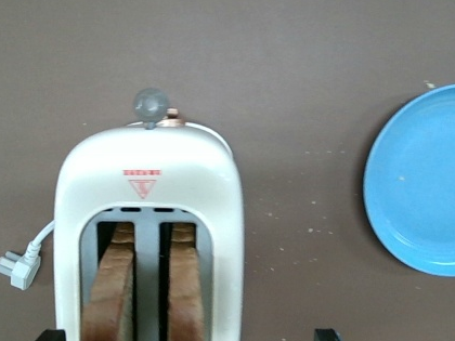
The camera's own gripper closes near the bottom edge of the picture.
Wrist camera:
Operator: In order to align with the loose white plug at pixel (20, 266), should the arm translate left or right?
Robot: left
Operator: How far should the end effector advance along its axis to be level with the loose white plug at pixel (20, 266)? Roughly is fine.
Robot: 245 millimeters
